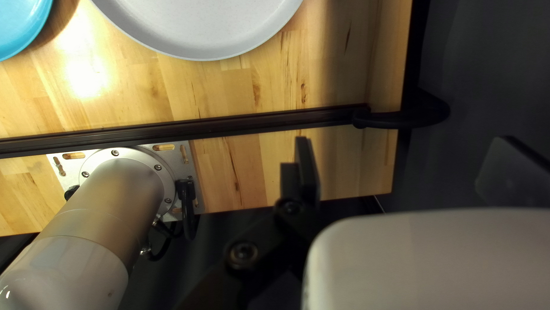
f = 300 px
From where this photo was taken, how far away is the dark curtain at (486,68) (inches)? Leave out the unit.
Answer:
14.1
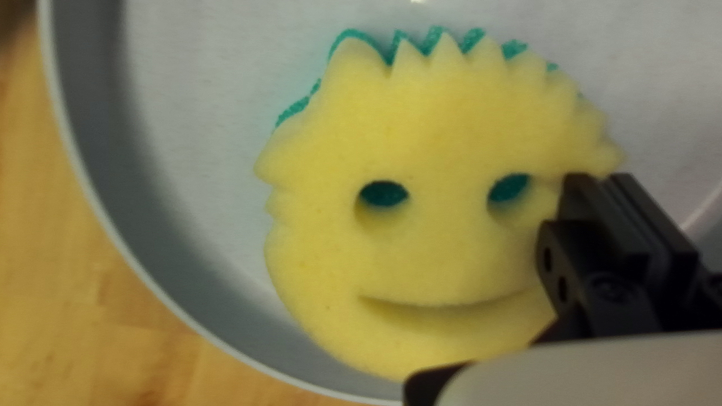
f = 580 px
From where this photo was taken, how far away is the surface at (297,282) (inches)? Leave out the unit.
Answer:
6.2
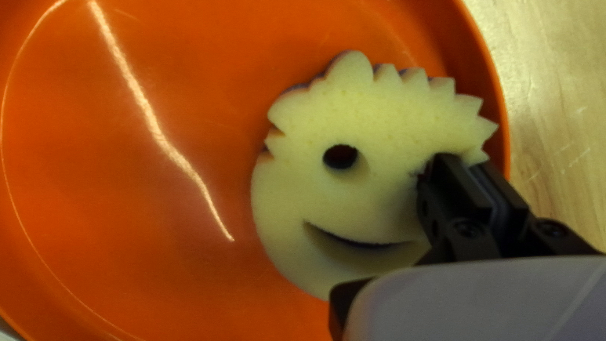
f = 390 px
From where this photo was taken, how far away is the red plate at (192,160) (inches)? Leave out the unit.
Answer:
7.4
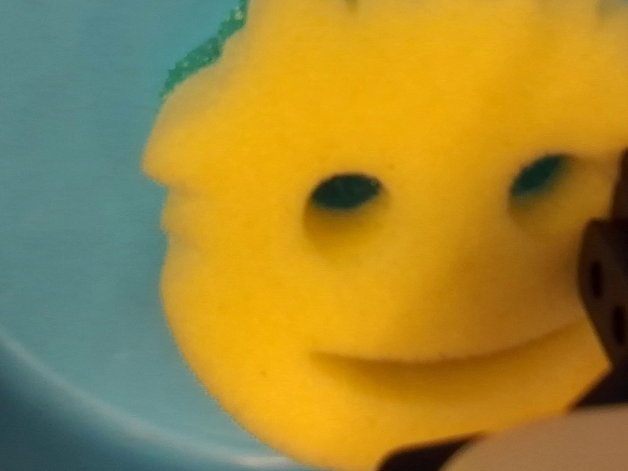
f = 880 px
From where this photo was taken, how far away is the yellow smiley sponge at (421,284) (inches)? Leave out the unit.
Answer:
6.2
